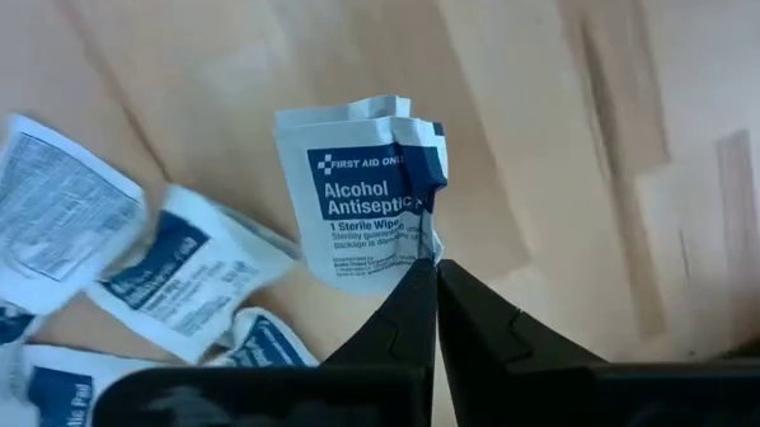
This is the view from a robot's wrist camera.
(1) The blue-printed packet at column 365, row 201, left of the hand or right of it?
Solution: Left.
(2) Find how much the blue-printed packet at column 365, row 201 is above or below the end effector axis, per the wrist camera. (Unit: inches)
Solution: Up by 0.9 inches.
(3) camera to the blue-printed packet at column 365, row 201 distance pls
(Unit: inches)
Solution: ~3.8 inches.
